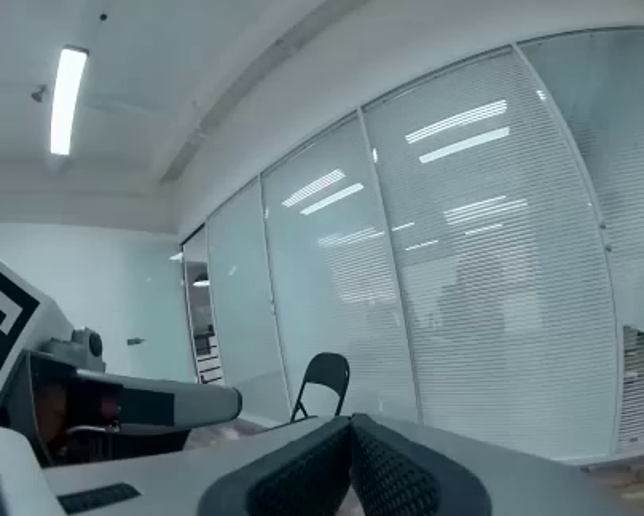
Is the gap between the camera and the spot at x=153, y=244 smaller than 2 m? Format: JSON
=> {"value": false}
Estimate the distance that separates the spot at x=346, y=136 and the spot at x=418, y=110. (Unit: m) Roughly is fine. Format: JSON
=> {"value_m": 0.6}
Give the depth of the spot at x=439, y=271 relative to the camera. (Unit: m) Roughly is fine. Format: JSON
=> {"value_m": 1.2}
